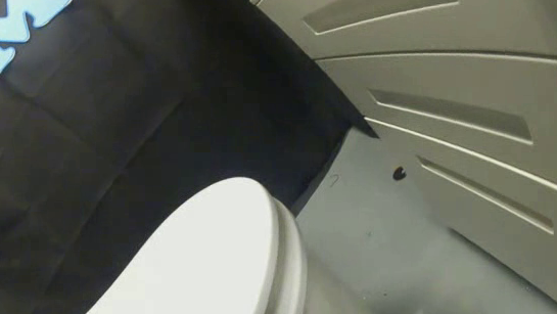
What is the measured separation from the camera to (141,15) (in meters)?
0.90

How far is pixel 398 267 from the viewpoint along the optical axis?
0.62 metres

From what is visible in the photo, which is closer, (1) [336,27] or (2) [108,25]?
(1) [336,27]

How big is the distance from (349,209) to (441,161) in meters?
0.55

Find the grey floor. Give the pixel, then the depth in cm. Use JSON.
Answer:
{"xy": [415, 250], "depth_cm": 62.4}

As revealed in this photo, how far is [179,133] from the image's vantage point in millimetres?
974

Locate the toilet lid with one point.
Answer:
(175, 306)

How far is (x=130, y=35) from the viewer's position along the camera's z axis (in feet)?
2.94

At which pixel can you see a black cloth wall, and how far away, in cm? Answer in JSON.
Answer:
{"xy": [87, 119], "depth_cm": 85.6}

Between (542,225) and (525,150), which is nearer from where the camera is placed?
(525,150)

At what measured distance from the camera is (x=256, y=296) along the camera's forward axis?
16.1cm

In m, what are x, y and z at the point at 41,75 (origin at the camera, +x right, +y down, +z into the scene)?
(-0.696, -0.323, 0.788)

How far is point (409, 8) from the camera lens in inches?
7.73

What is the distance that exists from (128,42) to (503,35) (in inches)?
39.41

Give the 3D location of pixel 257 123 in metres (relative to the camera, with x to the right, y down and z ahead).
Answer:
(-0.069, -0.127, 1.076)

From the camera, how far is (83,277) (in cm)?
82.7

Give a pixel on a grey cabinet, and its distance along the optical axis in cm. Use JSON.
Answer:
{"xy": [488, 108], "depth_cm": 21.4}

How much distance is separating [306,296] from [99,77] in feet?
3.12

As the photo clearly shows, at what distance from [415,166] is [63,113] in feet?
2.99

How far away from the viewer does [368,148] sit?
1038 millimetres

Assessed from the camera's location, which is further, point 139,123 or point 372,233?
point 139,123
